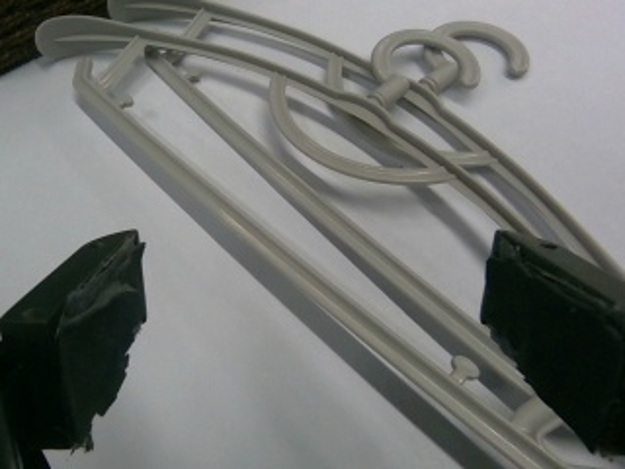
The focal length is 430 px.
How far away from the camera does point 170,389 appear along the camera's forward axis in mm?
176

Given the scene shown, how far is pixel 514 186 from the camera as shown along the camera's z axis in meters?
0.224

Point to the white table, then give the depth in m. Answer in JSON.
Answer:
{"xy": [182, 382], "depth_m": 0.178}

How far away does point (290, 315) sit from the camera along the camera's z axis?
195 mm

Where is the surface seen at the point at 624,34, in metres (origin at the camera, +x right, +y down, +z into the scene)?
(0.202, -0.131, 0.296)

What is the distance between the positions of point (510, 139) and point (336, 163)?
0.105 m

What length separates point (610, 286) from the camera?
0.243ft

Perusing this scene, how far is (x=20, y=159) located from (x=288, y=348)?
0.199m

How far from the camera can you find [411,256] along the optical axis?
21.0 cm

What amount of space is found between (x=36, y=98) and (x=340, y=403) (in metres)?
0.269

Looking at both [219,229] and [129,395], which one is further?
[219,229]

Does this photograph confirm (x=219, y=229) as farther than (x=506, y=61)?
No

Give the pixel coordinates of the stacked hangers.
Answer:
(333, 163)

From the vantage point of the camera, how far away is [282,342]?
0.617 ft

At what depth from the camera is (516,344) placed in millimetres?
86

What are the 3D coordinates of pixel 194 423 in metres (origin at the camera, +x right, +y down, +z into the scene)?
(-0.049, 0.078, 0.170)

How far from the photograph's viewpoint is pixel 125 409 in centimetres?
17.2

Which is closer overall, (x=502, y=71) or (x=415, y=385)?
(x=415, y=385)

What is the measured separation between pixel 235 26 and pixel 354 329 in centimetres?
23.6
